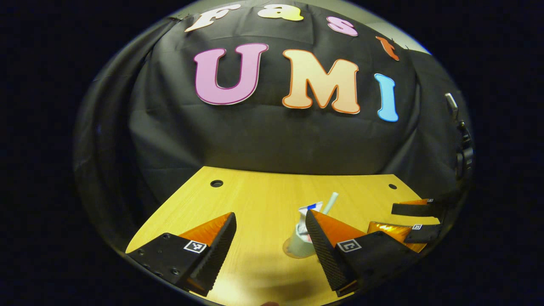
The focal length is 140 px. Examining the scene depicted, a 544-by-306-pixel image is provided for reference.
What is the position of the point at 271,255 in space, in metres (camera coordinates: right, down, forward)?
(0.001, 0.276, 0.245)

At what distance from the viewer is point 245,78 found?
0.439m

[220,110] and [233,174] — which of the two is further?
[233,174]

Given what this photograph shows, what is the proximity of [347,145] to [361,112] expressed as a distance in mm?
184

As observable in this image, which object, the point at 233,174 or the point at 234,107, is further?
the point at 233,174

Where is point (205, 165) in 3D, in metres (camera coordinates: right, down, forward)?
(-0.340, 0.058, 0.641)

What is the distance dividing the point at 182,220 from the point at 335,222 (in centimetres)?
41.6

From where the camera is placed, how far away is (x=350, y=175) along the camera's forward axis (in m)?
0.620

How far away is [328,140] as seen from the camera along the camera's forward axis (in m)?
0.551

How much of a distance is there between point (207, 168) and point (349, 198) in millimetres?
676

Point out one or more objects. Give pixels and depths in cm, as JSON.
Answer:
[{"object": "thin round coaster", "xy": [293, 256], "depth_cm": 24.3}]

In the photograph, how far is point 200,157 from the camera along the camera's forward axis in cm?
61.5

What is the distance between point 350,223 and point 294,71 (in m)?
0.642

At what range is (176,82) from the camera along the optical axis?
42.3cm

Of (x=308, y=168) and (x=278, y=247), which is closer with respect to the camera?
(x=278, y=247)

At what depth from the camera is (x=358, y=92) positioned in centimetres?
44.3

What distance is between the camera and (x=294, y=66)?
417mm

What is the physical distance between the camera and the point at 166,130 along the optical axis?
51.0 cm
